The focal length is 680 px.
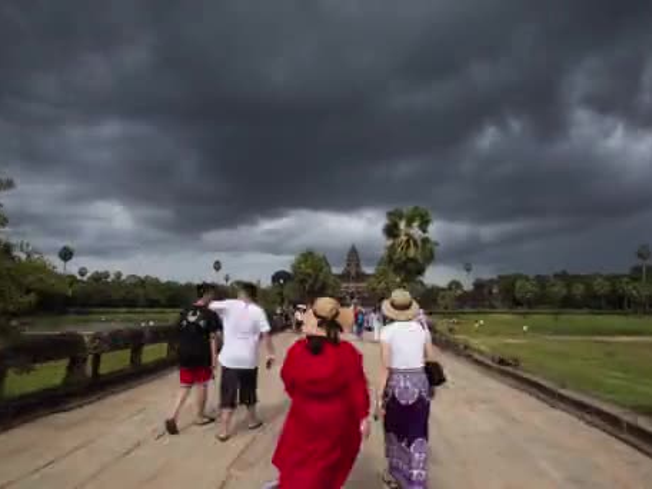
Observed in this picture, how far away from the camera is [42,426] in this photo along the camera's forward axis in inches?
314

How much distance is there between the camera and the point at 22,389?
42.1 ft

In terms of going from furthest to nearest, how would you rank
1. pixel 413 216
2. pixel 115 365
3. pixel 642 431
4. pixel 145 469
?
pixel 413 216
pixel 115 365
pixel 642 431
pixel 145 469

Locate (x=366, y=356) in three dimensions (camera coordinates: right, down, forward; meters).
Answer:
(1.25, 3.43, 20.73)

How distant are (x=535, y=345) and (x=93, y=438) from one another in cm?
2329

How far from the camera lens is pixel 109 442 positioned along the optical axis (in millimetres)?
7257

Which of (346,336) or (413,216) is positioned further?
(413,216)

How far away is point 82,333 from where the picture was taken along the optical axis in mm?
10291

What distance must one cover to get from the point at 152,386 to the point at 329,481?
28.5 ft

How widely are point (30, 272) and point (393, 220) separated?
203 feet

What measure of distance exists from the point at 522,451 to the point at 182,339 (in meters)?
4.13

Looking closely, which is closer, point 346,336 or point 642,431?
point 642,431

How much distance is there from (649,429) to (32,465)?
619cm

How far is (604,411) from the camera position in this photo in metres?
8.53

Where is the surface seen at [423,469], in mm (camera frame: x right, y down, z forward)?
(792, 1818, 5465)

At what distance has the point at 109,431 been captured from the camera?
7887mm

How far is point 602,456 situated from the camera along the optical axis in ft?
22.6

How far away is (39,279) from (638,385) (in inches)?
426

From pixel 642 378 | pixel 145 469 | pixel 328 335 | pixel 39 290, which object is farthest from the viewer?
pixel 642 378

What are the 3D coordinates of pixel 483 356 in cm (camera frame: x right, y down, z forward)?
(420, 298, 1795)

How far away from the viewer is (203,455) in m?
6.82

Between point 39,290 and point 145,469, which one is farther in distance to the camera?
point 39,290
